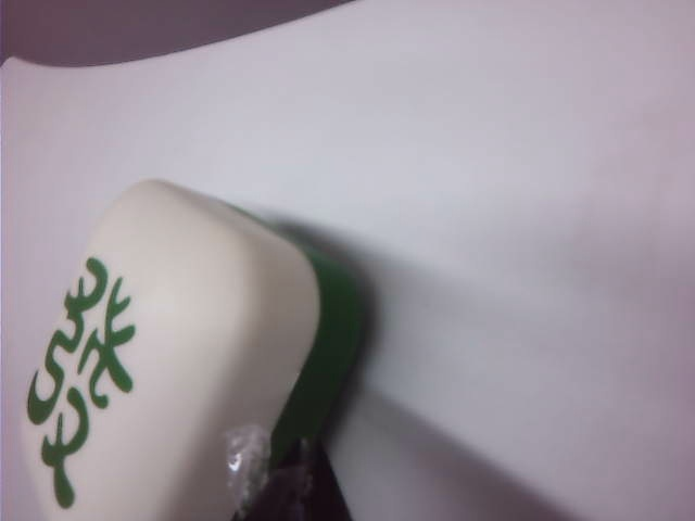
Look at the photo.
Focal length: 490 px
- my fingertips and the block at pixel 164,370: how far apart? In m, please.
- About 0.037 metres.
